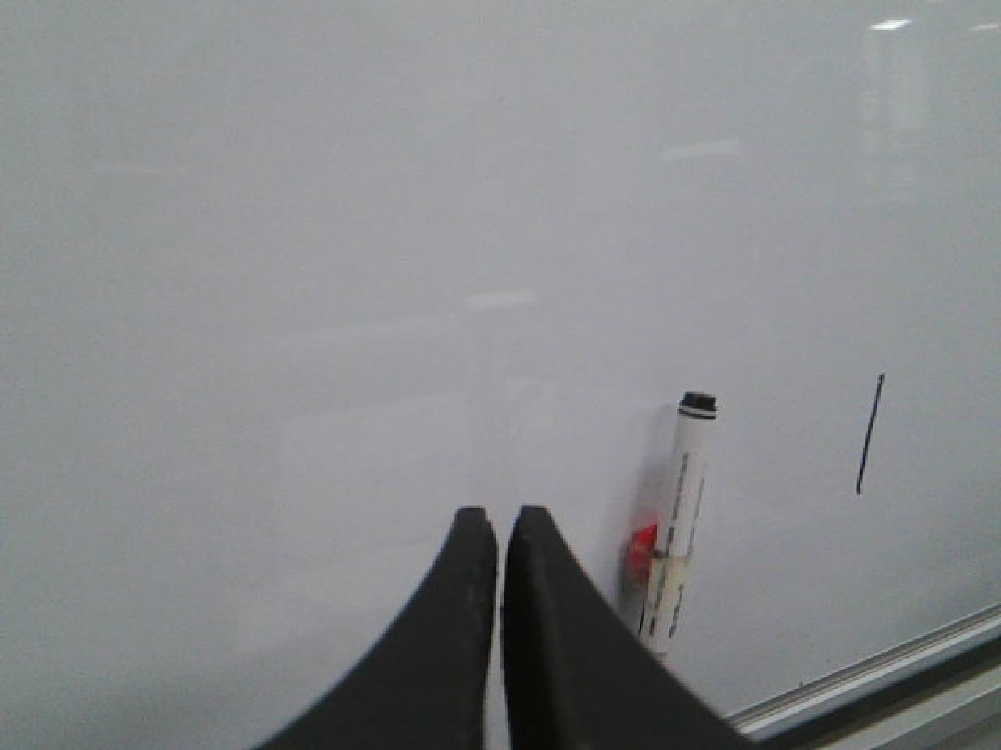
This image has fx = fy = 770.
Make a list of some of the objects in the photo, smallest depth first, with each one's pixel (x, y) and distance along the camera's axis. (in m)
- whiteboard: [291, 291]; 0.259 m
- white marker: [687, 466]; 0.314 m

